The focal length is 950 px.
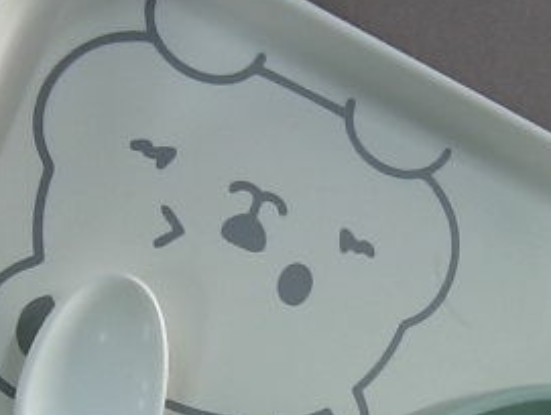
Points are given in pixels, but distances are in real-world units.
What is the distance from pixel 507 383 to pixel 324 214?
0.223 feet

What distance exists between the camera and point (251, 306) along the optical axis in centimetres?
22.9

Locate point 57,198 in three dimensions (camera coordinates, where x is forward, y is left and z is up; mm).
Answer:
(217, 50, 2)

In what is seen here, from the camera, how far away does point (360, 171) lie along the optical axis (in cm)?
24.1

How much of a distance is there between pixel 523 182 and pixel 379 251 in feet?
0.149

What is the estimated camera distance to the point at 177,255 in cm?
22.4

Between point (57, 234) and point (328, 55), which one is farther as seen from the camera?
point (328, 55)

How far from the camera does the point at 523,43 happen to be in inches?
10.22

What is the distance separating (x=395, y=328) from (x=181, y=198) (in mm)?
64

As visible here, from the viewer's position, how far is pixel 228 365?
22.6cm

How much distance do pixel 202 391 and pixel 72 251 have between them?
45 mm

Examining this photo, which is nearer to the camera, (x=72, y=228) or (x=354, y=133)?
(x=72, y=228)

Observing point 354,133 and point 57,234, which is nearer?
point 57,234

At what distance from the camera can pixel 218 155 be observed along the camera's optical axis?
0.752 ft

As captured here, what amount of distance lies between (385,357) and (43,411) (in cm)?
8.7

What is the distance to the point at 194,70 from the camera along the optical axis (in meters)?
0.229

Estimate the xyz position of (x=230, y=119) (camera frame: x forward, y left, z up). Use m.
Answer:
(0.231, 0.011, 0.021)

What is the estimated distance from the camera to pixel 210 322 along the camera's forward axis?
22.5cm

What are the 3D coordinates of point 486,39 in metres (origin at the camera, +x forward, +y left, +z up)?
(0.256, -0.055, 0.043)

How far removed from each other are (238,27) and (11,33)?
5.4cm

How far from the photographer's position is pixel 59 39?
22.0cm
